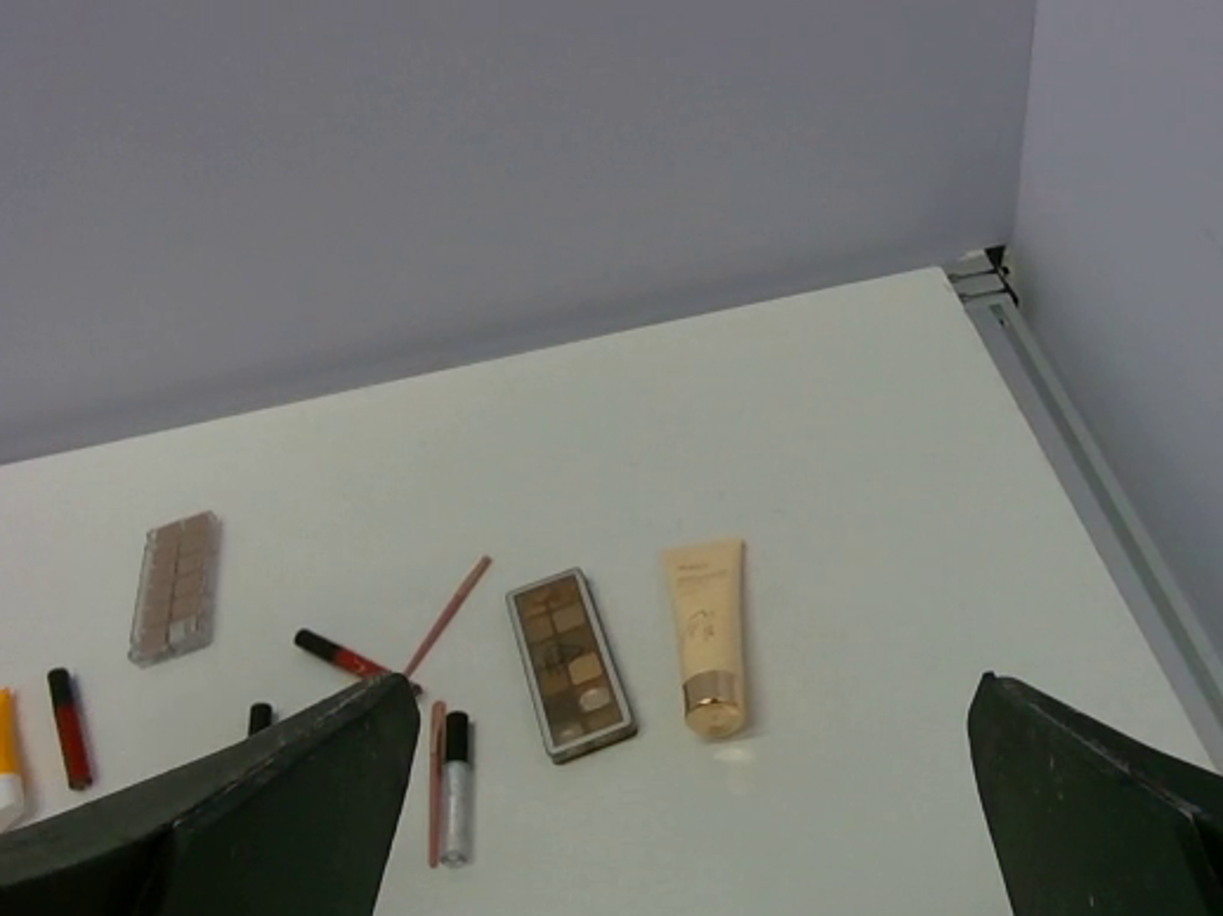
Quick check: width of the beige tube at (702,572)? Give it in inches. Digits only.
1.4
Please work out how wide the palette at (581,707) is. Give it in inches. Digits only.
1.9
